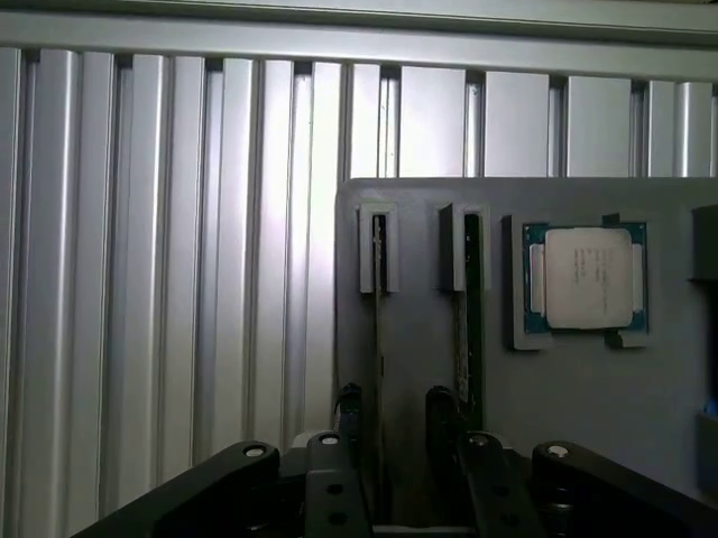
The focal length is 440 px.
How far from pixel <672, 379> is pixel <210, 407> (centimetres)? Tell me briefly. distance from pixel <210, 407> to pixel <672, 379> is roughly 20.9 centimeters
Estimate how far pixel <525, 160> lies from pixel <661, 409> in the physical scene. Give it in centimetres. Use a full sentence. Measured point to point, pixel <661, 409> and pixel <525, 160> are 12.8 centimeters apart.
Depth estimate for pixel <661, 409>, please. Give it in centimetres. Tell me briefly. The camera depth at pixel <661, 409> is 19.7 centimeters.
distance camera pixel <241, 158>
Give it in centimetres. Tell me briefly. The camera depth at pixel <241, 158> is 20.1 centimeters.
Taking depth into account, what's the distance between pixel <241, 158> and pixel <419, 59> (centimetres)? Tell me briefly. The distance from pixel <241, 158> to pixel <419, 59> is 9.4 centimeters.
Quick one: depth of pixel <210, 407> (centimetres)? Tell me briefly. In camera coordinates, pixel <210, 407> has a depth of 19.9 centimeters.
